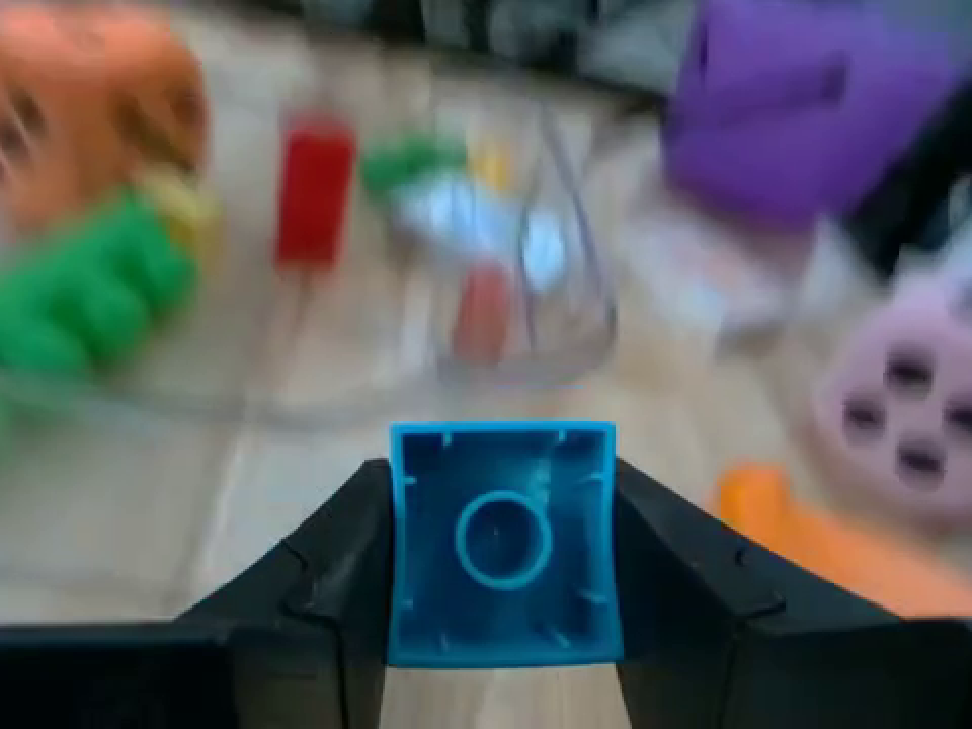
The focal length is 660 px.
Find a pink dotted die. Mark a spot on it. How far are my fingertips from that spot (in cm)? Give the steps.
Where the fingertips would meet: at (496, 486), depth ≈ 11.0 cm
Pink dotted die: at (948, 387), depth ≈ 24.6 cm
Forward = object depth - fingertip depth = 24.6 - 11.0 = 13.6 cm
Right of the fingertips ≈ 18.5 cm
Down from the fingertips ≈ -1.3 cm
Straight-line distance = sqrt(forward^2 + right^2 + down^2) = sqrt(13.6^2 + 18.5^2 + (-1.3)^2) = 23.0 cm
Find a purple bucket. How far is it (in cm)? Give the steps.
Location: (815, 88)
Opposite edges: (680, 71), (905, 146)
Size in pixels = sqrt((905 - 680)^2 + (146 - 71)^2) = 237 px
Actual size ≈ 15.1 cm
Distance from the camera = focal length * actual size / size in pixels = 660 * 15.1 / 237 = 42.1 cm
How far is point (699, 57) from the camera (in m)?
0.443
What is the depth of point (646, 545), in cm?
7.8
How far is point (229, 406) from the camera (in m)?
0.238
